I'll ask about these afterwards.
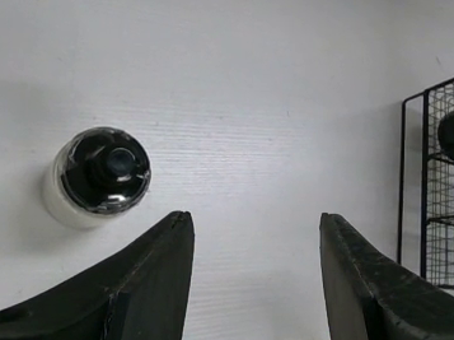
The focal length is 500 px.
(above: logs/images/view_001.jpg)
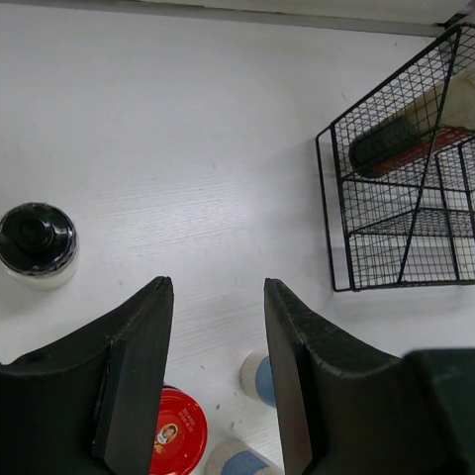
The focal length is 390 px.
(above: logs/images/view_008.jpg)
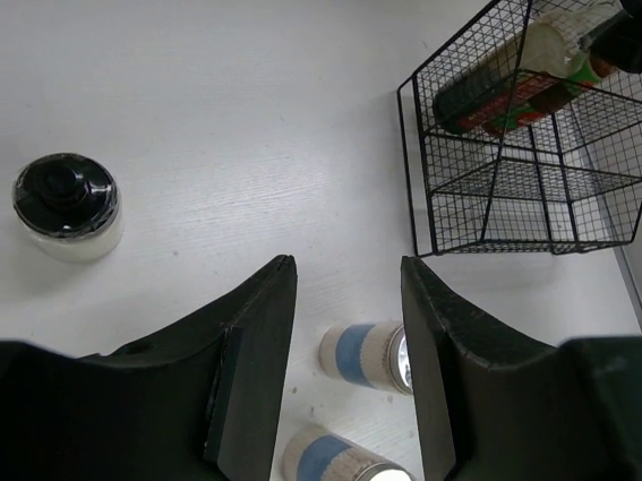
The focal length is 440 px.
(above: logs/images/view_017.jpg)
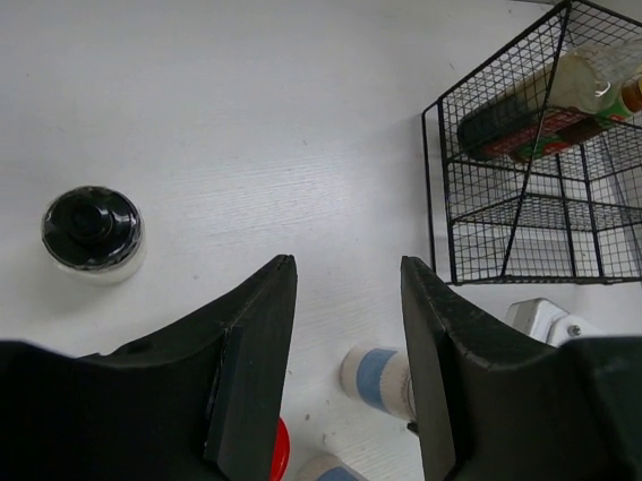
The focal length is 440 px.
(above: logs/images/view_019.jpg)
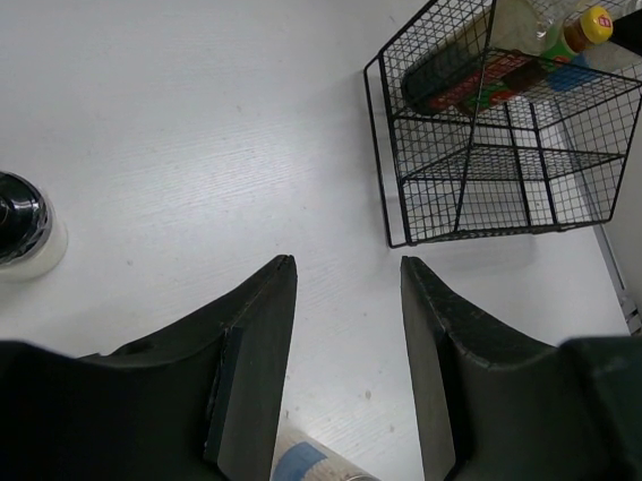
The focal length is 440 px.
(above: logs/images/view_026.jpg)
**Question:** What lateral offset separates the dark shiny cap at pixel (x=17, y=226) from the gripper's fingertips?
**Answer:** left by 7.7 inches

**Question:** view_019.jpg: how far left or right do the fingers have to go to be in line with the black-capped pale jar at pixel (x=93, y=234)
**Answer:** left by 6.4 inches

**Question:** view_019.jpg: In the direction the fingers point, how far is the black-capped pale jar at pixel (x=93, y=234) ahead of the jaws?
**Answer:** approx. 3.2 inches

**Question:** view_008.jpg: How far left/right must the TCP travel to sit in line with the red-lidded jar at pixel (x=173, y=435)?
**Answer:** left by 1.5 inches

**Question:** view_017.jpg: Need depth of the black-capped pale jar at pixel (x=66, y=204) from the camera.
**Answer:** approx. 10.8 inches

